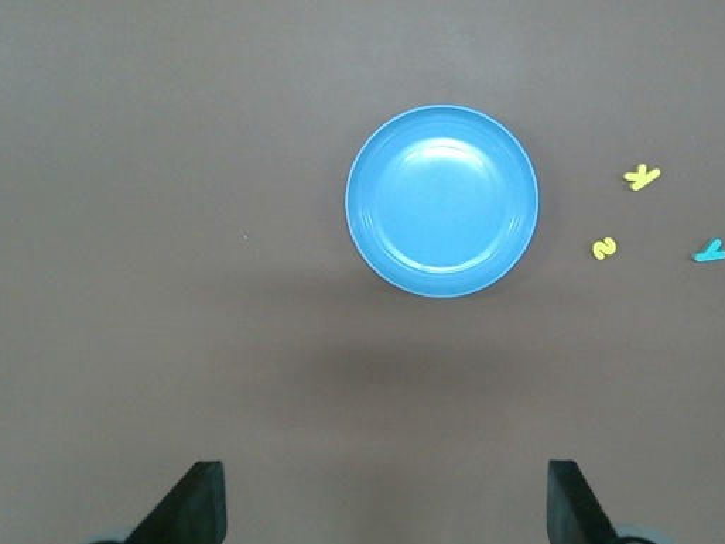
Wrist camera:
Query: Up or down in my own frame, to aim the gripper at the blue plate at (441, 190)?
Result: Up
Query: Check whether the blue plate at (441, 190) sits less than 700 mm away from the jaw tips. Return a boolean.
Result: True
